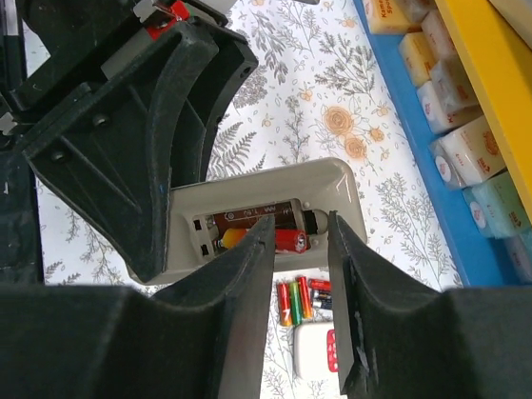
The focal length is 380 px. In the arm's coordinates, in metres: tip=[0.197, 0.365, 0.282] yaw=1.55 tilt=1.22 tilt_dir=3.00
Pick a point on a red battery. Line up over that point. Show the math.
Red battery: pixel (282, 287)
Going straight down, the gripper lands at: (292, 228)
Offset right in the picture ≈ 0.057 m (as if seen from straight overhead; perspective puts the point's pixel left of the landing spot)
Offset up in the picture ≈ -0.015 m
Picture right, in the arm's axes = (cos(yaw), sin(yaw)) = (cos(1.55), sin(1.55)) = (0.021, 1.000)
Picture up, in the arm's axes = (-sin(yaw), cos(yaw)) = (-1.000, 0.021)
Move = offset right × picture right + offset up × picture up = 0.057 × (0.021, 1.000) + (-0.015) × (-1.000, 0.021) = (0.016, 0.057) m
Target = tip + move = (0.197, 0.365) + (0.016, 0.057) = (0.213, 0.422) m
Length of the move = √(0.016² + 0.057²) = 0.059 m
Lined up already (within 0.02 m)? 0.059 ≥ 0.02, so no
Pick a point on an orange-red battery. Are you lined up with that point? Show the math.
Orange-red battery: pixel (305, 299)
Going straight down, the gripper lands at: (292, 228)
Offset right in the picture ≈ 0.083 m
Offset up in the picture ≈ -0.026 m
Picture right, in the arm's axes = (cos(yaw), sin(yaw)) = (cos(1.55), sin(1.55)) = (0.021, 1.000)
Picture up, in the arm's axes = (-sin(yaw), cos(yaw)) = (-1.000, 0.021)
Move = offset right × picture right + offset up × picture up = 0.083 × (0.021, 1.000) + (-0.026) × (-1.000, 0.021) = (0.028, 0.082) m
Target = tip + move = (0.197, 0.365) + (0.028, 0.082) = (0.225, 0.447) m
Length of the move = √(0.028² + 0.082²) = 0.087 m
Lined up (within 0.02 m)? 0.087 ≥ 0.02, so no
